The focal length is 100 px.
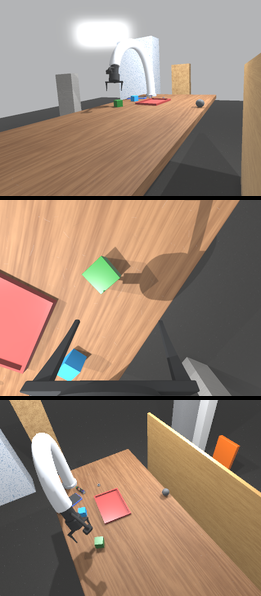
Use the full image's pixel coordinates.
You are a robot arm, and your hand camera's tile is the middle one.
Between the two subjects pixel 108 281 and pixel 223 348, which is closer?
pixel 108 281

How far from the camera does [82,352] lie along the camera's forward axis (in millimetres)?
251

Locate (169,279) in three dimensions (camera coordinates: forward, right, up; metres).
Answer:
(0.203, 0.077, 0.036)

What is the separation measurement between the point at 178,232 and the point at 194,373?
4.326ft

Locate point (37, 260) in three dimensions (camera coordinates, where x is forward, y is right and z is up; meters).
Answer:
(0.184, -0.166, 0.066)

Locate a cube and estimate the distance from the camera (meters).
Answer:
[102, 274], 0.155 meters

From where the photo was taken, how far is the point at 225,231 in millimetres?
785

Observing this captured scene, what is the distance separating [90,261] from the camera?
0.19 meters

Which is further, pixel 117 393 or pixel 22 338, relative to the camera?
pixel 22 338

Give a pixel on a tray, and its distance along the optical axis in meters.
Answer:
(21,322), 0.217 meters

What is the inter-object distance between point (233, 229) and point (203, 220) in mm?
980

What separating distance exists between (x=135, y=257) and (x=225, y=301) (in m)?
1.19

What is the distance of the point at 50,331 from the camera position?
230 mm

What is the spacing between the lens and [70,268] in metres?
0.19

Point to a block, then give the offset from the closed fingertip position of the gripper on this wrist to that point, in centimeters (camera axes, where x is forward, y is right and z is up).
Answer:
[72,364], offset (9.7, -11.0, -11.4)

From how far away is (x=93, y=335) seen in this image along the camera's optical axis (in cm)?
23.7

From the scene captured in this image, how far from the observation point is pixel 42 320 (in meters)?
0.21

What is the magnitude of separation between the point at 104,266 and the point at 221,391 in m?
1.44

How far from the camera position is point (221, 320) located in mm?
1037
